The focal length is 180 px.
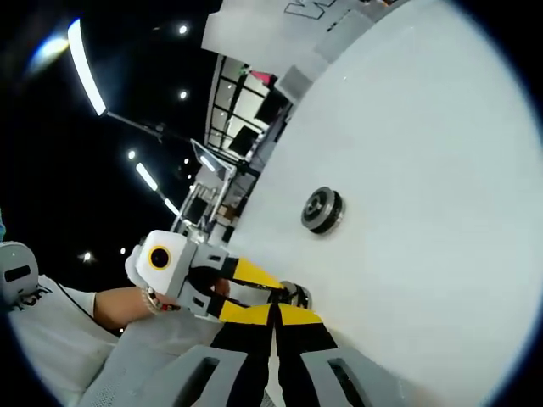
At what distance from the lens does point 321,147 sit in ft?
0.87

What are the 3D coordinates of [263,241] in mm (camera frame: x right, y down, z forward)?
(-17, 42, 298)

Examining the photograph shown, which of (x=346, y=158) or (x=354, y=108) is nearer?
(x=346, y=158)

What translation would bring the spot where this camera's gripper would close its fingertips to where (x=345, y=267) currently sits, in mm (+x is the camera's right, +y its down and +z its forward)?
(46, -26, -11)

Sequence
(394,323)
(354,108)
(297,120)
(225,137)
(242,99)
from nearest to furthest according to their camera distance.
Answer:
(394,323) → (354,108) → (297,120) → (242,99) → (225,137)

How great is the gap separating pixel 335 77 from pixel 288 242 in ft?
1.85

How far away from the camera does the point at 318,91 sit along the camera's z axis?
1.808 ft

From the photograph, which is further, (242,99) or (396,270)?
(242,99)

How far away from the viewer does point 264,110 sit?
3009 millimetres

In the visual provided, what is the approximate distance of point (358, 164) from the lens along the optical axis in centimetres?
15.5

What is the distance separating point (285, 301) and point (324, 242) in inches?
2.38

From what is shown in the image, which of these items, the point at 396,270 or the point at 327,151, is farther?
the point at 327,151

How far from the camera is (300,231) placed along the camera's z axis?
0.20 meters

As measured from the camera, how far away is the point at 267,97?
2.69m

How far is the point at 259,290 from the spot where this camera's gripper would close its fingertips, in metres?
0.10

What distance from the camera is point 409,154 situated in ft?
0.32

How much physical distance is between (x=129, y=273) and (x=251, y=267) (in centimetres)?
15.9

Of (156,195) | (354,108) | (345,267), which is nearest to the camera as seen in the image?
(345,267)

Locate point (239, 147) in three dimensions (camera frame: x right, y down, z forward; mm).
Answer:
(-541, -1088, 2658)

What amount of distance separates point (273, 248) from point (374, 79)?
0.32 metres

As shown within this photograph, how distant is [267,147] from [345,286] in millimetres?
2210

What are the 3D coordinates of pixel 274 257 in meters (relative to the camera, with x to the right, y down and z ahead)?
(0.001, 0.053, 0.230)

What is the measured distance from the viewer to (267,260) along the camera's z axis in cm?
24.4

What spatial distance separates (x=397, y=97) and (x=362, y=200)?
134 millimetres

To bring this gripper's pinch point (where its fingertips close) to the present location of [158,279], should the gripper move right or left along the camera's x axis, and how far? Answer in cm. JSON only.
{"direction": "left", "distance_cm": 13.2}

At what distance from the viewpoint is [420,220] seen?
75 millimetres

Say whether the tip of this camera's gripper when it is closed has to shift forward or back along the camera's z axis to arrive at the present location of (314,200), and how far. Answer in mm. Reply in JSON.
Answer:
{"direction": "forward", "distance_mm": 34}
